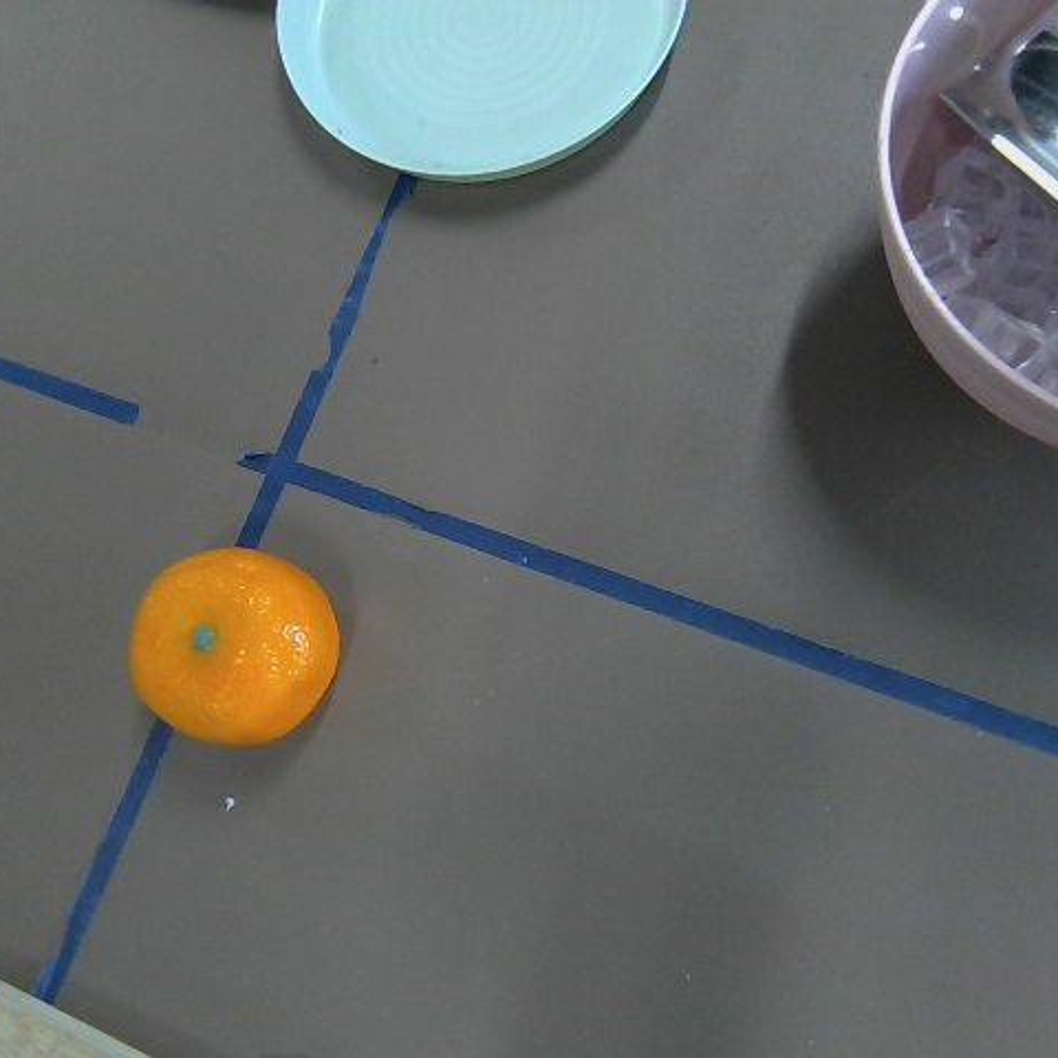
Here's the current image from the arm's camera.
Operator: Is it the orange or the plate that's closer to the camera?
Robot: orange
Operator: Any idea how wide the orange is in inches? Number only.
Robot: 2.9
